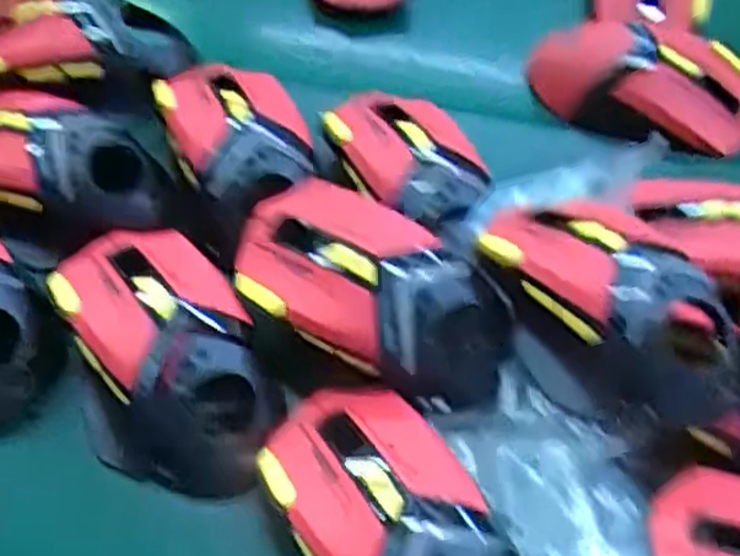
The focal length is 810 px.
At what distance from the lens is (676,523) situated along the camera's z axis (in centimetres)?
28.1

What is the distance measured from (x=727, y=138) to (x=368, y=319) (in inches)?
9.64

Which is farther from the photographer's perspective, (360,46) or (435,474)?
(360,46)

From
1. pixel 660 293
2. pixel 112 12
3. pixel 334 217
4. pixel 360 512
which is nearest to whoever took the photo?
pixel 360 512

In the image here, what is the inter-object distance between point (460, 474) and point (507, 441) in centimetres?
3.9

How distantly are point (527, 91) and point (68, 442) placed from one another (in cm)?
30.9

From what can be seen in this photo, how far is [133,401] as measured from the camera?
12.09 inches

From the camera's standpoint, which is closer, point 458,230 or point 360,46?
point 458,230

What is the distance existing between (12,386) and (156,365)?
64 millimetres

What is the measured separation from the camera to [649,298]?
0.969 feet

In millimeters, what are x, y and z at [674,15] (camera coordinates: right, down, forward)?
(180, -155, 482)

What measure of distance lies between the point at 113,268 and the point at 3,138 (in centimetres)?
8.0

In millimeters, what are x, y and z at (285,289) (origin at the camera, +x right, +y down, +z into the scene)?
(-33, 4, 321)

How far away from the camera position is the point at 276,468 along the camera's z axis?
11.50 inches

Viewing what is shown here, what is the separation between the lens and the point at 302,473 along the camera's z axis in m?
0.290

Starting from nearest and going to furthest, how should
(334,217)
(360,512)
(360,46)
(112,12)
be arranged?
(360,512) → (334,217) → (112,12) → (360,46)

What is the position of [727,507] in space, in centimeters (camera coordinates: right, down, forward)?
(12.5, 8.0, 28.1)

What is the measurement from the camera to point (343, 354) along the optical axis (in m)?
0.312

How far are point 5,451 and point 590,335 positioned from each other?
8.93 inches

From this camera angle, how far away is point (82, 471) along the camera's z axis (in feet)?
1.030

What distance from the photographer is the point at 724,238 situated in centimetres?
33.7

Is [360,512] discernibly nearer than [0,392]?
Yes

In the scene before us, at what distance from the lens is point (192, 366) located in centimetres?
30.2
